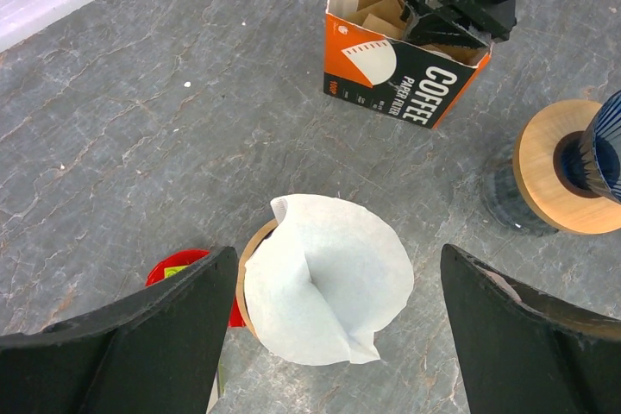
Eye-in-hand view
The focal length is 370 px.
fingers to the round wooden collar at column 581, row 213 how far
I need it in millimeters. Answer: 258
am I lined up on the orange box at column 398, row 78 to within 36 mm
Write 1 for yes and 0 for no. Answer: 0
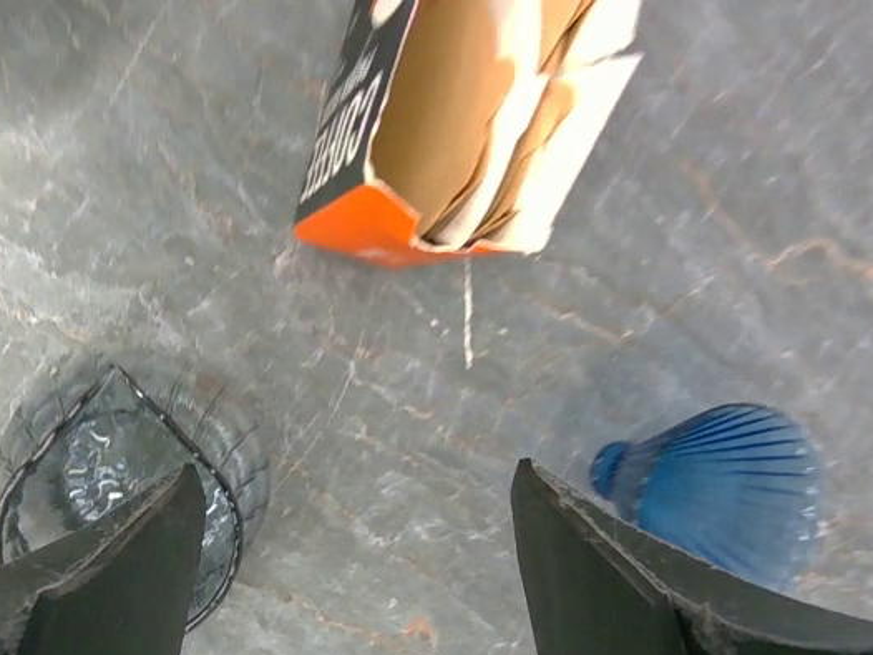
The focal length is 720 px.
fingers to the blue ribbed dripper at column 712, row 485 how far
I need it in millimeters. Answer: 246
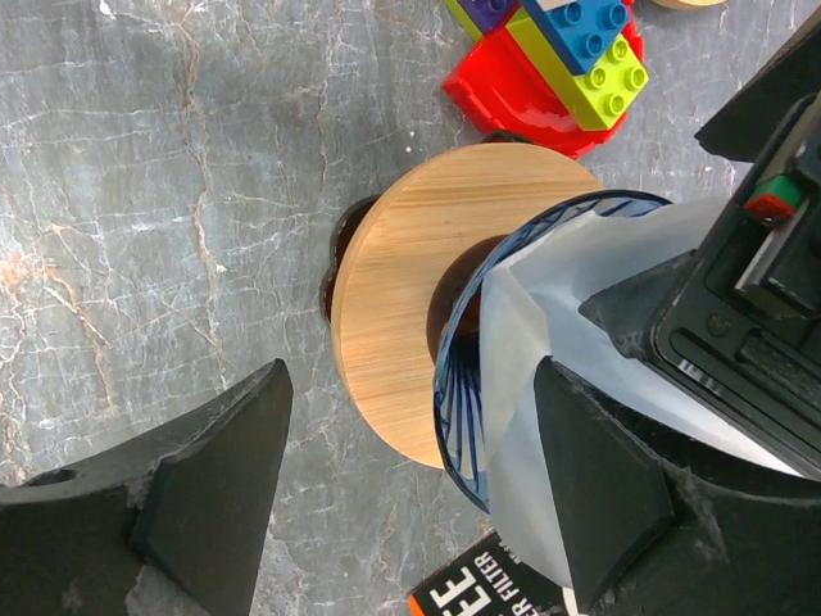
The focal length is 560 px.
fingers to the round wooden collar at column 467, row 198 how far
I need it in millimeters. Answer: 64
